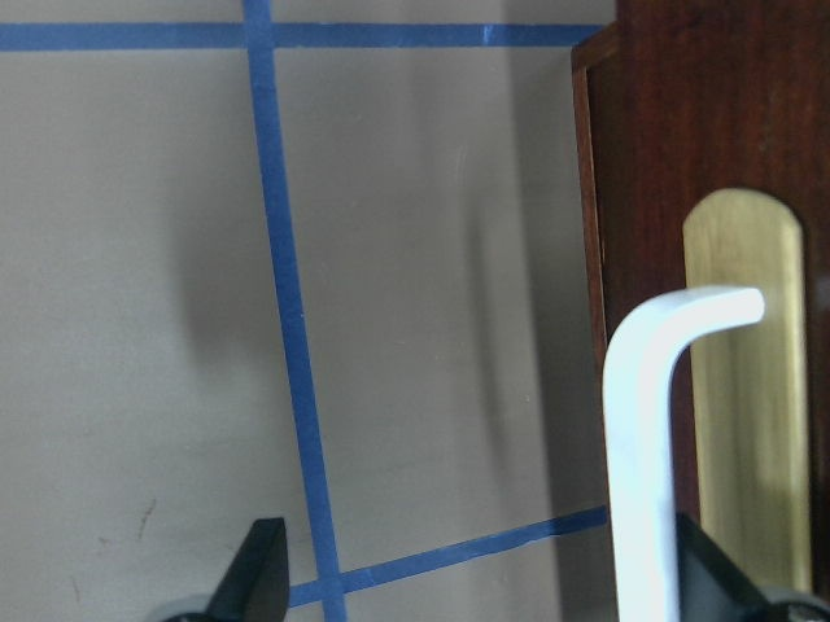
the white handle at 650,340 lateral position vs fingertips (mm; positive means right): +40
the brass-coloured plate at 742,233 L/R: right
